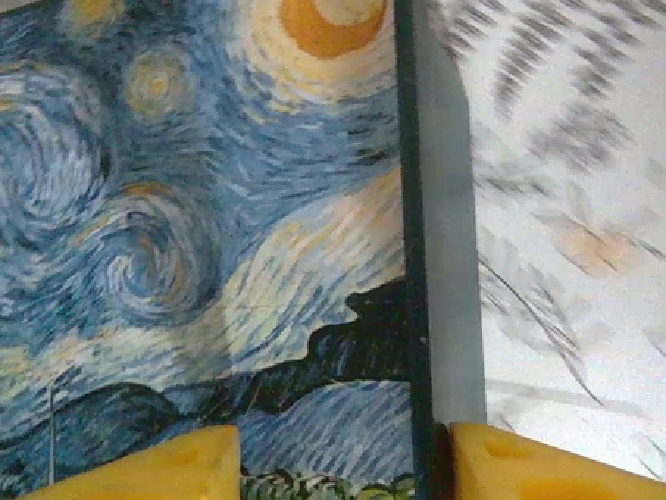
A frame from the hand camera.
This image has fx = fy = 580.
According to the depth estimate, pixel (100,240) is 10.9 centimetres from the camera.
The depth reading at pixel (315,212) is 9.2 centimetres.
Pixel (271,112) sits 9.7 centimetres from the camera.
